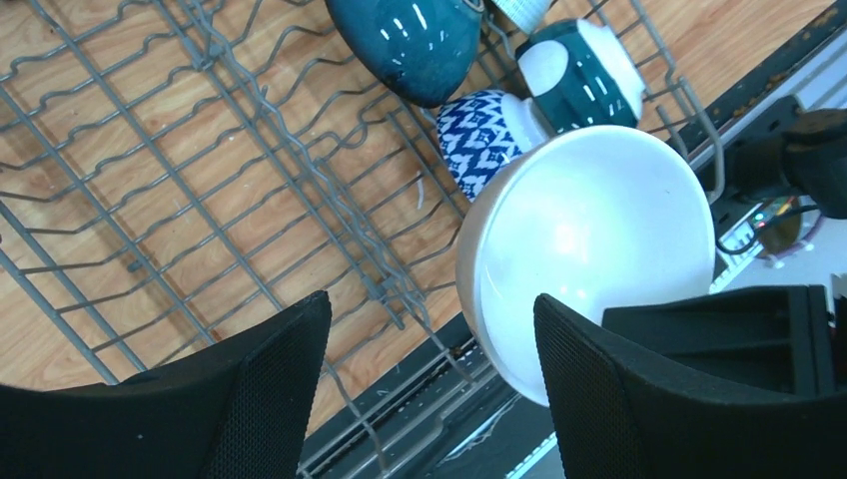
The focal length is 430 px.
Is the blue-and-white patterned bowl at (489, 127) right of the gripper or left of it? Right
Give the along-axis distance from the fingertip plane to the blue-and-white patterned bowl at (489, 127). Roughly 6.8 in
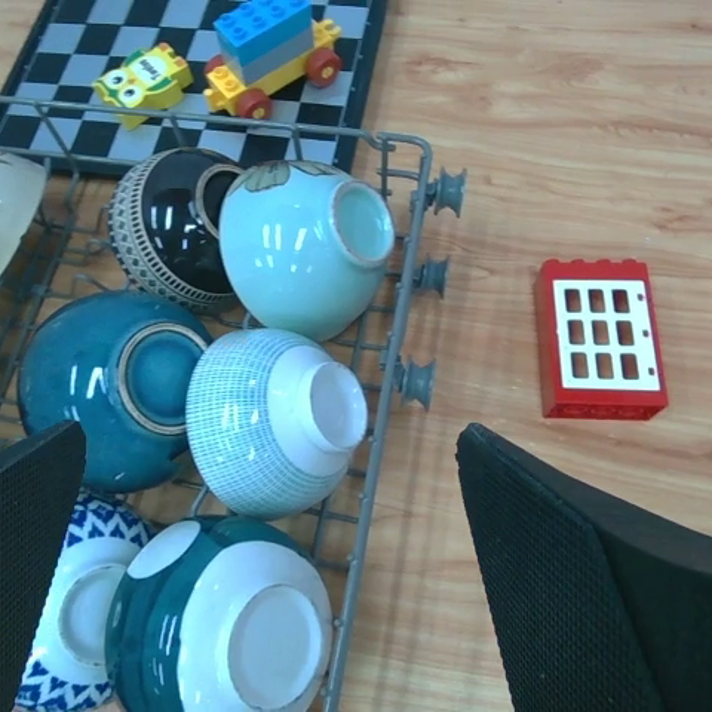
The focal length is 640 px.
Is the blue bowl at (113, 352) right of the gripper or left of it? Left
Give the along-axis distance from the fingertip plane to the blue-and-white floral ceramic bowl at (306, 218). Roughly 8.2 in
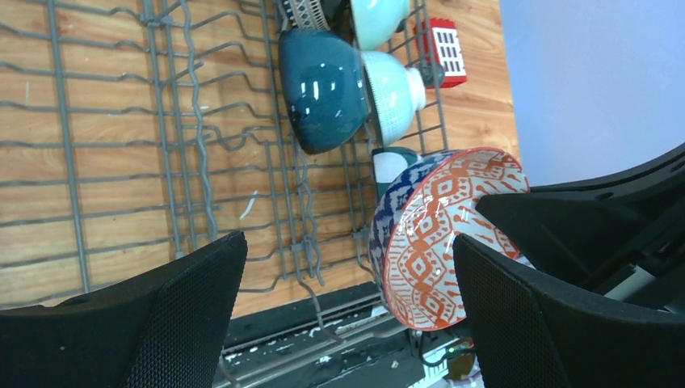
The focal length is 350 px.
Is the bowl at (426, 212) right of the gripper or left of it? Right
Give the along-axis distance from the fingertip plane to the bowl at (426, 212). Roughly 2.8 in
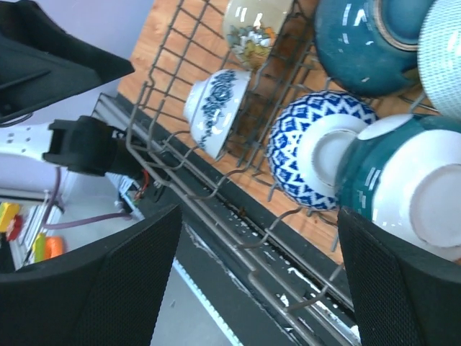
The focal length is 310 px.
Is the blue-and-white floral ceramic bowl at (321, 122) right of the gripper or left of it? Right
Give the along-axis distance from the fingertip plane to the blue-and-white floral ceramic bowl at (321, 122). Roughly 4.4 in
